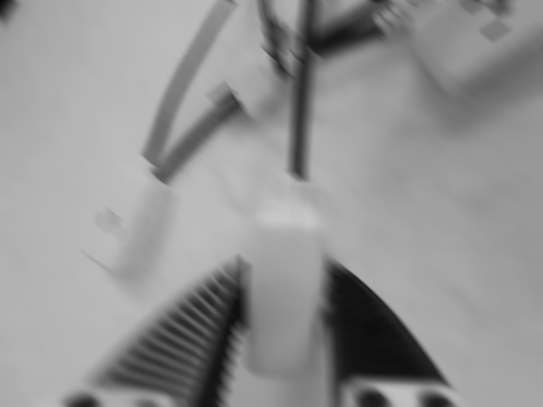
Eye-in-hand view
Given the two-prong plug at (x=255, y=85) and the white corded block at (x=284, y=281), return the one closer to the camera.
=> The white corded block.
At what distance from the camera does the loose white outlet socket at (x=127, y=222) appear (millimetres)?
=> 185 millimeters.
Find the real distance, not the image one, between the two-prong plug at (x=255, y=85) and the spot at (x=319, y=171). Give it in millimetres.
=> 45 millimeters.
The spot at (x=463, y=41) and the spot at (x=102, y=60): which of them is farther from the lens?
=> The spot at (x=102, y=60).
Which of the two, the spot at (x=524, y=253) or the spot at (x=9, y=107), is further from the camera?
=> The spot at (x=9, y=107).
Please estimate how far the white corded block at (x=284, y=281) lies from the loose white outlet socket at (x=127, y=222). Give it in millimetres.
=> 106 millimeters.
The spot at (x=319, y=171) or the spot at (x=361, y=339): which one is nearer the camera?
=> The spot at (x=361, y=339).
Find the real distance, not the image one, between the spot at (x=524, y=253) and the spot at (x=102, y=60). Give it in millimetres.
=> 252 millimeters.
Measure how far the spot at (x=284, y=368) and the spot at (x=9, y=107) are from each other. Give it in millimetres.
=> 315 millimeters.
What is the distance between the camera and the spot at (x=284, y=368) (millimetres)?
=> 116 millimeters.
